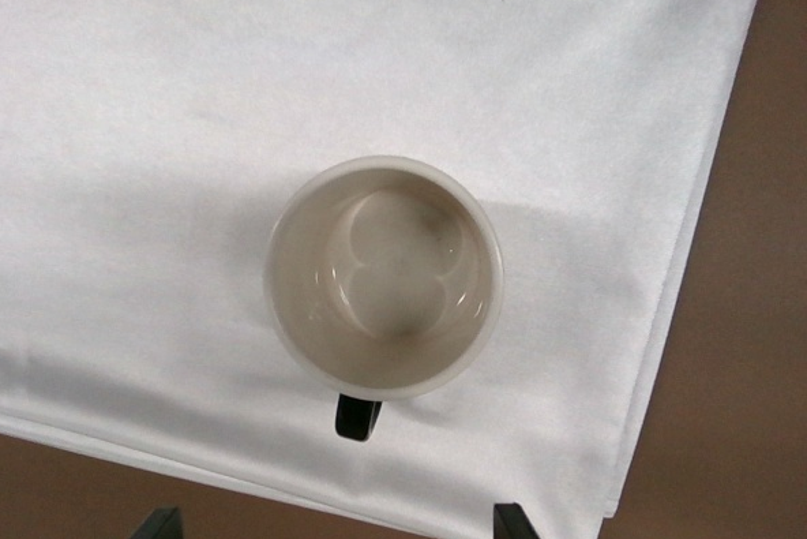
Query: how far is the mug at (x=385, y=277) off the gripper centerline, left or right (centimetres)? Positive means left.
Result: -1.8
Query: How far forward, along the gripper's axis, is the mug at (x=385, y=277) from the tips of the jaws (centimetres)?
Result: 13.4
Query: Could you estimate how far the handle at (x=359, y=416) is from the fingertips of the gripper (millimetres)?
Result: 85
